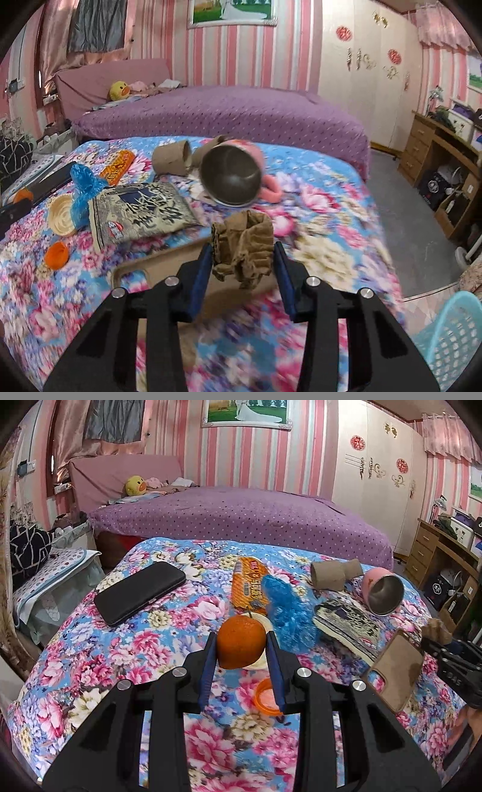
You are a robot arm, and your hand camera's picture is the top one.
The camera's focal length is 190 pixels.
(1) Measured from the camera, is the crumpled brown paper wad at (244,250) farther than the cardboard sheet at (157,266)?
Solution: no
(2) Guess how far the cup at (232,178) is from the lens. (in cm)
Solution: 25
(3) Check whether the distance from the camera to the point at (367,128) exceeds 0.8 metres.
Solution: yes
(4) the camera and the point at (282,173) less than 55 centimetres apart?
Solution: yes
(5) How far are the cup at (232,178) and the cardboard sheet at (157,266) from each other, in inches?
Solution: 6
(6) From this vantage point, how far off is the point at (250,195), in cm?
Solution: 23
